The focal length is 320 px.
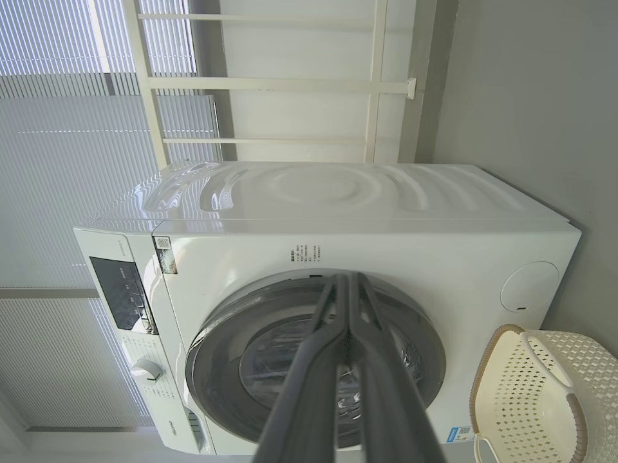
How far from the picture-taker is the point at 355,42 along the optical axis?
1018mm

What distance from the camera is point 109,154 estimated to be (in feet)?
3.942

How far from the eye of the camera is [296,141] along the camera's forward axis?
1111 mm

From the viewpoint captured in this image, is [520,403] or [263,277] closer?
[263,277]

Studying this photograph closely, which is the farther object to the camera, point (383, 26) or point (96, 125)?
point (96, 125)

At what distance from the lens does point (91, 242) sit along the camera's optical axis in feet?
1.633

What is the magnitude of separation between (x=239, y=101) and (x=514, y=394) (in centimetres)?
110.7

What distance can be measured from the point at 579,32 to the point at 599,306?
45.1cm

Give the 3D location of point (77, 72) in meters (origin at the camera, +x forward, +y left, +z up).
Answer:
(1.089, 0.770, 0.529)

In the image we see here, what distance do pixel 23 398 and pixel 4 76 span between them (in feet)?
5.739

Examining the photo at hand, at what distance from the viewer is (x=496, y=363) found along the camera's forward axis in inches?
21.52

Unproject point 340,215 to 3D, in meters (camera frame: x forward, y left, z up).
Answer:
(0.499, -0.050, 0.026)

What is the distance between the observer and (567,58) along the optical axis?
0.500 metres

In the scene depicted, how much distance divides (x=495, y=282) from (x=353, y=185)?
0.300 m

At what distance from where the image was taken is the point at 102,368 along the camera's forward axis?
5.647 feet

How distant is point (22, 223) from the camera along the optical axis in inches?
52.20

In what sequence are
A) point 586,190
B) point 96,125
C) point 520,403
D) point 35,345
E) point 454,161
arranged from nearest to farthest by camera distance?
point 586,190, point 520,403, point 454,161, point 96,125, point 35,345

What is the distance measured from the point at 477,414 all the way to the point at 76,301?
65.78 inches

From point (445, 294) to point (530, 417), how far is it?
1.047 feet

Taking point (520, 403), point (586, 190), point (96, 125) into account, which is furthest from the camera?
point (96, 125)

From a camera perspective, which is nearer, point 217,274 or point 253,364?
point 217,274

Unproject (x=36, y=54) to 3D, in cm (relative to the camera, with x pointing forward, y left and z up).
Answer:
(106.5, 89.4, 58.0)

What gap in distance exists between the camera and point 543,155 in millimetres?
574
